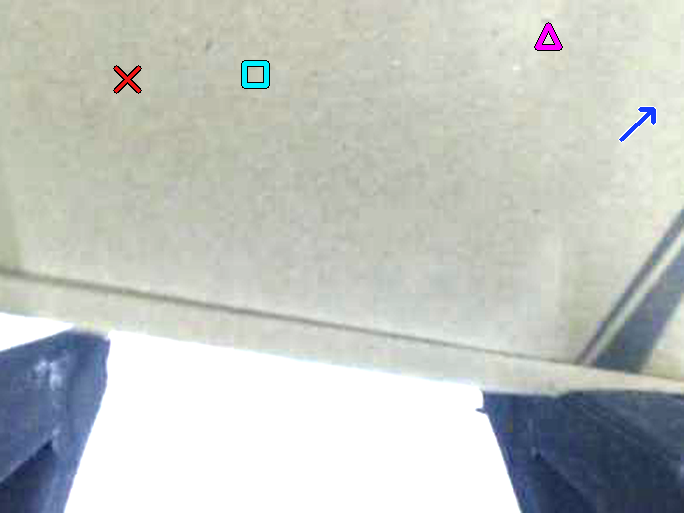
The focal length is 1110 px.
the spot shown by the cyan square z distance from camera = 11.4 centimeters.
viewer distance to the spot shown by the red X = 11.4 centimeters.
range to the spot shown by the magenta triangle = 11.1 centimeters.
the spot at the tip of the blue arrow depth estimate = 11.4 centimeters.
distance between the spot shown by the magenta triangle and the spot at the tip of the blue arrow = 1.3 centimeters.
